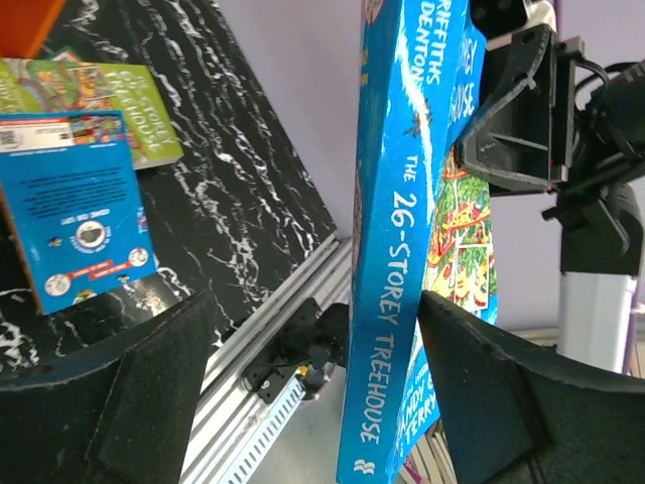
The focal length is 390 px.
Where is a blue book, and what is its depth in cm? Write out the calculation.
Position in the image: (71, 196)
Edge pixels: (51, 114), (92, 296)
Span in pixels = sqrt((92 - 51)**2 + (296 - 114)**2) = 187 px
True span ~ 19.4 cm
Depth = focal length * true span / span in pixels = 390 * 19.4 / 187 = 40.5 cm
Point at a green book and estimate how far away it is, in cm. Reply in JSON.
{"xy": [34, 86], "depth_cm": 41.5}
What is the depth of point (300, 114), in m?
0.78
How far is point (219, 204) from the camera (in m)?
0.63
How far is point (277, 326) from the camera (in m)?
0.66
